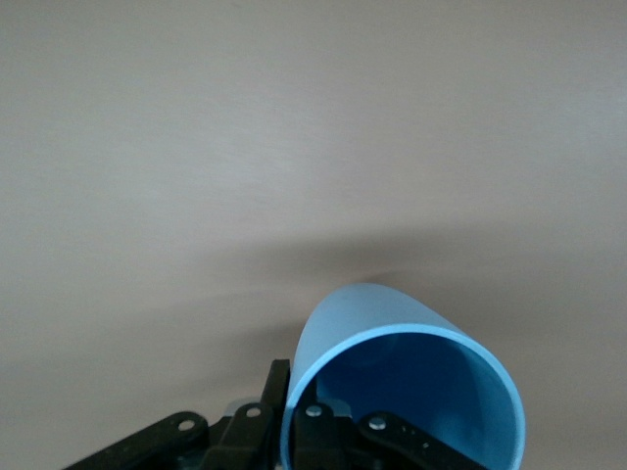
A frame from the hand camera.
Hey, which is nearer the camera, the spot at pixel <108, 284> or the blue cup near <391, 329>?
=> It's the blue cup near <391, 329>.
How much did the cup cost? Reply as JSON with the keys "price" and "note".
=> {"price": null, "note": "The photo doesn't show what the cup cost."}
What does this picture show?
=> A black gripper holds a light blue cup by its rim, with one finger inside it, in front of a plain greyish surface.
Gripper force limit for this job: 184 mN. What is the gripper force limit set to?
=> 184 mN
